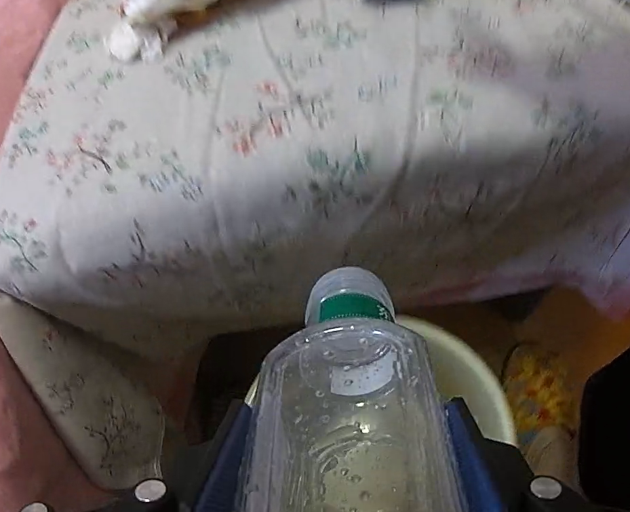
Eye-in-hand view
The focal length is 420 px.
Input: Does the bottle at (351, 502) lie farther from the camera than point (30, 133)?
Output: No
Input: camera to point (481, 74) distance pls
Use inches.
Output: 7.7
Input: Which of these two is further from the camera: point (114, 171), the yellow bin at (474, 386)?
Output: yellow bin at (474, 386)
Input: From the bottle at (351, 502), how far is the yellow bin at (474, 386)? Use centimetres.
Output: 25.5
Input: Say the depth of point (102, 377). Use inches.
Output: 10.1
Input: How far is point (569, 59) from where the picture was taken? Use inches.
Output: 7.8
